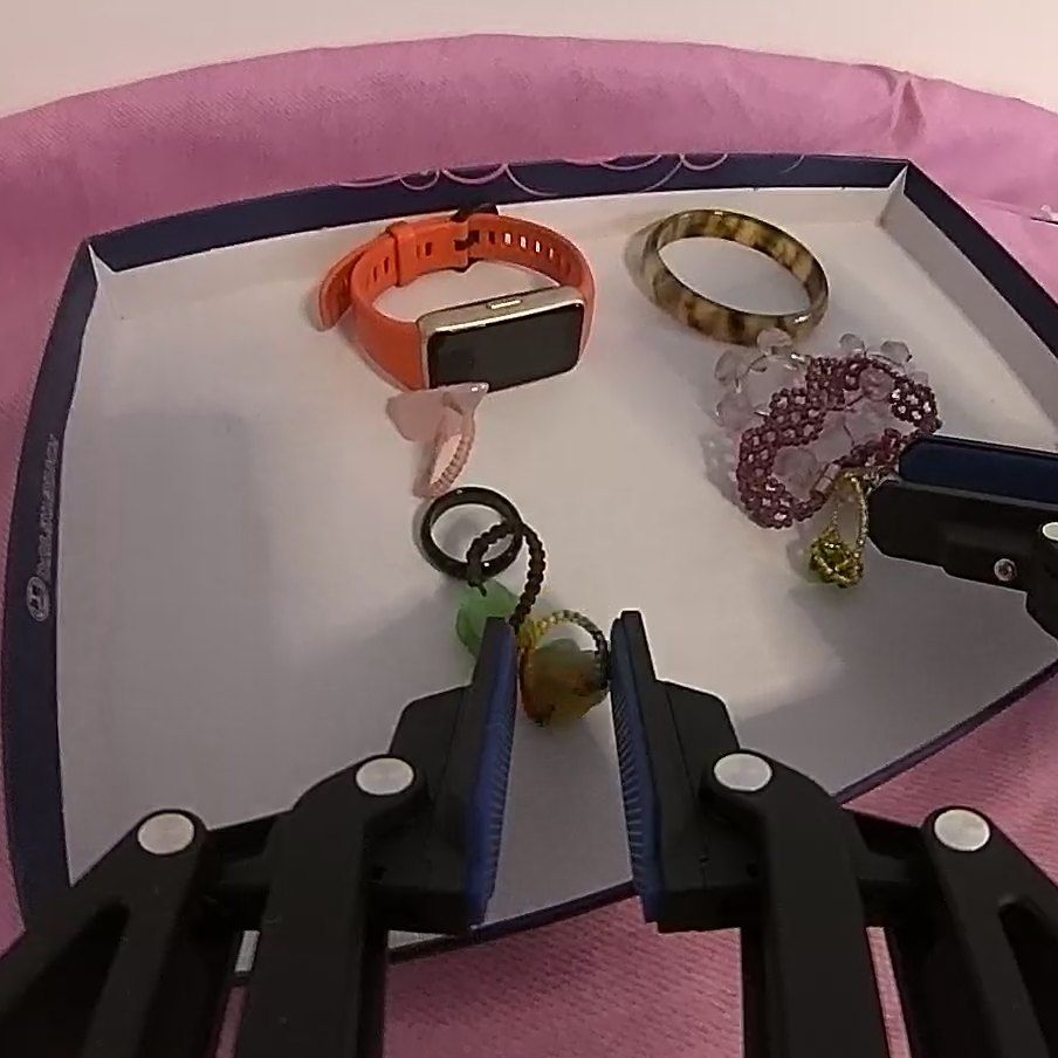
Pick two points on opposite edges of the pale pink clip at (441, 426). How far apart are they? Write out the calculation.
True size ≈ 2.4 cm
Opposite edges: (436, 387), (450, 487)
Apparent size = √((450 − 436)² + (487 − 387)²) = 101 px
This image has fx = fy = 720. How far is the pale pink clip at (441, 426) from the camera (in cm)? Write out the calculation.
Distance = focal length × true size / apparent size = 720 × 2.4 / 101 = 17.1 cm
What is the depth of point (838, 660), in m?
0.147
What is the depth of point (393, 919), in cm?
6.7
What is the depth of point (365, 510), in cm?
15.8
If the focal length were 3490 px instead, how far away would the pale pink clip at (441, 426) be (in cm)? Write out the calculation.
Distance = focal length × true size / apparent size = 3490 × 2.4 / 101 = 82.9 cm
